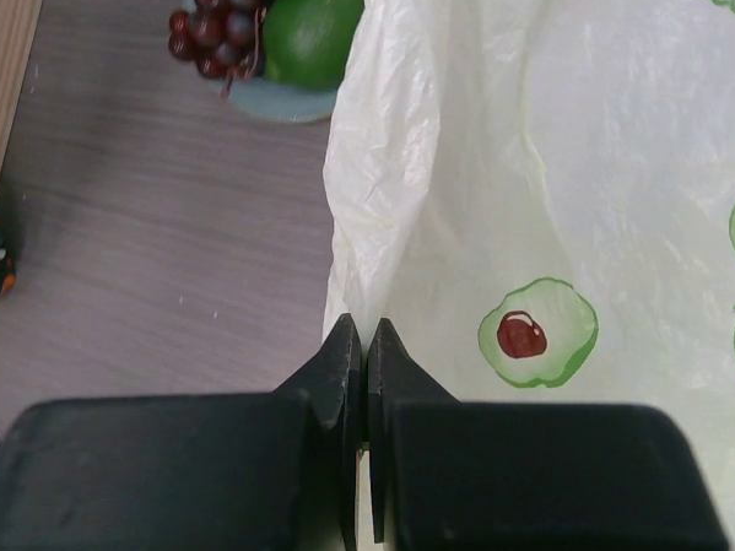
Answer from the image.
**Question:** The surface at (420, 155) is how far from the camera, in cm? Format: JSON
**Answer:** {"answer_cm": 15.4}

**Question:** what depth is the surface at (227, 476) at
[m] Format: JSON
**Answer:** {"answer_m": 0.035}

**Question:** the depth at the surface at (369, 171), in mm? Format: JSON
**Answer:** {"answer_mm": 155}

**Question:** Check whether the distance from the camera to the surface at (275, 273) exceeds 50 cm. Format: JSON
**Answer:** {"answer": false}

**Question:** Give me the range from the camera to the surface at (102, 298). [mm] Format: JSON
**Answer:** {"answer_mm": 409}

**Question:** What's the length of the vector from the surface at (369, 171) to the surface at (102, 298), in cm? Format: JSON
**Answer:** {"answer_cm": 34.4}

